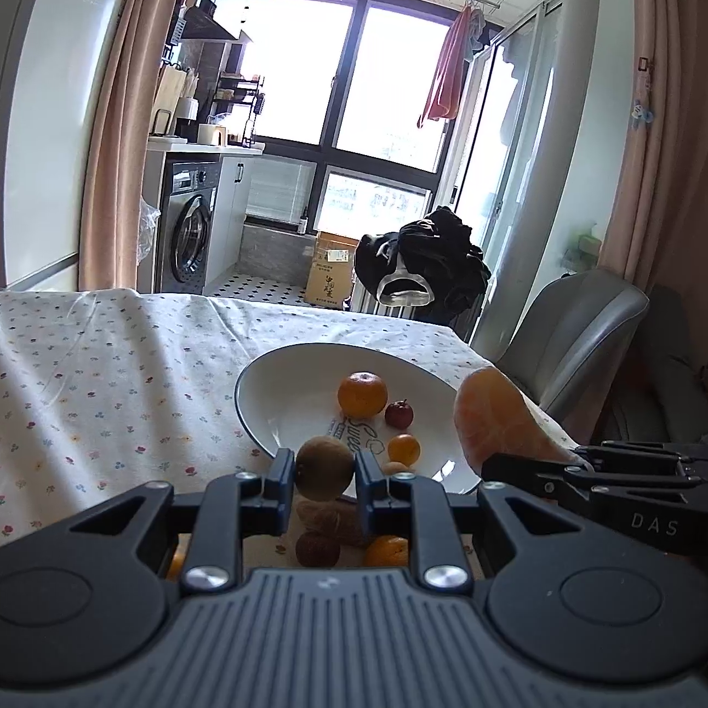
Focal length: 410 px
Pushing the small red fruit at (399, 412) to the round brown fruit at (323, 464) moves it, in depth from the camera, closer
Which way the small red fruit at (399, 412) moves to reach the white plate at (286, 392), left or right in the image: left.
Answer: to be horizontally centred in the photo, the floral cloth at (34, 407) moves right.
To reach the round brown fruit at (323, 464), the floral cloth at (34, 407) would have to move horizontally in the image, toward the right.
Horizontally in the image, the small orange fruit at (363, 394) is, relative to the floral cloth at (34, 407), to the right.
